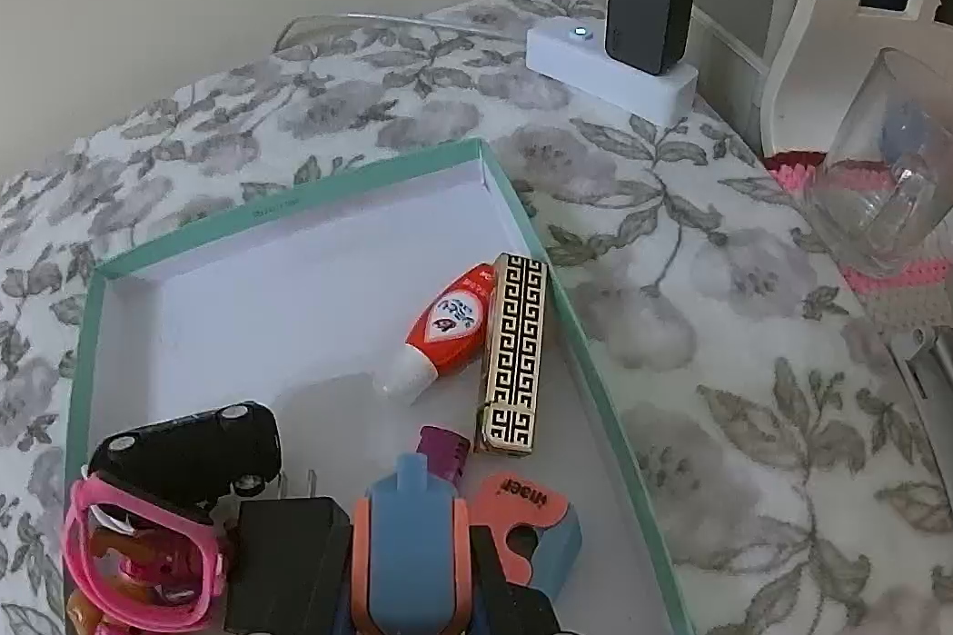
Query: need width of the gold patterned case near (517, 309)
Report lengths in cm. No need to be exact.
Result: 2 centimeters
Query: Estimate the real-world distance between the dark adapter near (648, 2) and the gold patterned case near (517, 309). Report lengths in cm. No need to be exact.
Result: 21 centimeters
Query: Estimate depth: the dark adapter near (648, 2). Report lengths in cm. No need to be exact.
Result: 24 centimeters
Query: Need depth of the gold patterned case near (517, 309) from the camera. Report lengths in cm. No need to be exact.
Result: 22 centimeters
